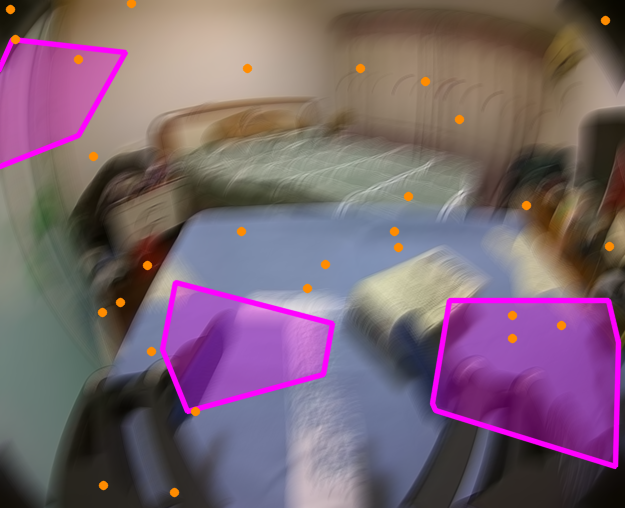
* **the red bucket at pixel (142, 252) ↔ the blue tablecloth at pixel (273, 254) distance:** 5 ft.
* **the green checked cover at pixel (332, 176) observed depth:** 4 ft.
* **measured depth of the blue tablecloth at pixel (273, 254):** 1 ft.
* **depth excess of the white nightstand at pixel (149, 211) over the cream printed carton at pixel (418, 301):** 4 ft.
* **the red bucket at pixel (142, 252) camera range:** 4 ft.
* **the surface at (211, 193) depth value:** 5 ft.
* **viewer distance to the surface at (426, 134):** 8 ft.
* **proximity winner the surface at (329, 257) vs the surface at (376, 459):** The surface at (376, 459).
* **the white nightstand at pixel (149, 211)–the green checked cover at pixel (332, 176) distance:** 4 ft.
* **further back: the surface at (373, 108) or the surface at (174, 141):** The surface at (373, 108).
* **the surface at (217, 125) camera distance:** 6 ft.
